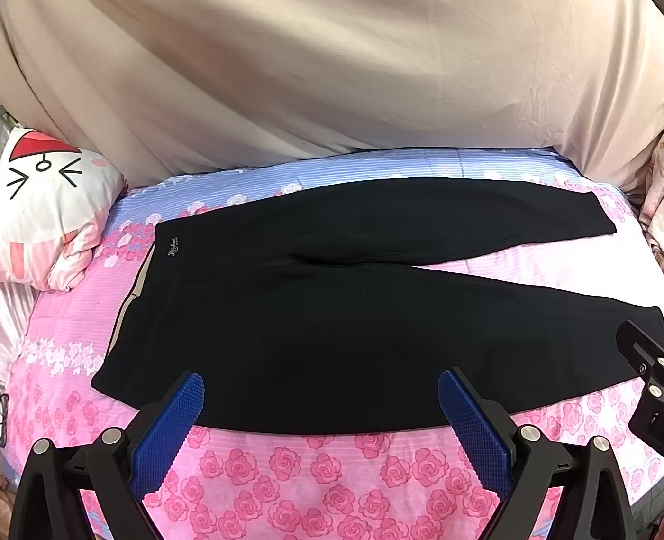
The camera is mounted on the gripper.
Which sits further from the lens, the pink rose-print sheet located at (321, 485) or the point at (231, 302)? The point at (231, 302)
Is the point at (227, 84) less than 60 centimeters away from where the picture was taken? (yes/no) Yes
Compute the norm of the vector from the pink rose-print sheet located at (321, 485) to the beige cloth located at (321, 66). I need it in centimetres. 50.4 centimeters
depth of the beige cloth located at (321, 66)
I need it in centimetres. 34.1 centimeters
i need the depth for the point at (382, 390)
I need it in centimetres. 28.8 centimeters
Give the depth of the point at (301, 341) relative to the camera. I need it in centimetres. 32.8 centimeters
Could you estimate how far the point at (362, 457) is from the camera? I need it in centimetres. 25.1 centimeters
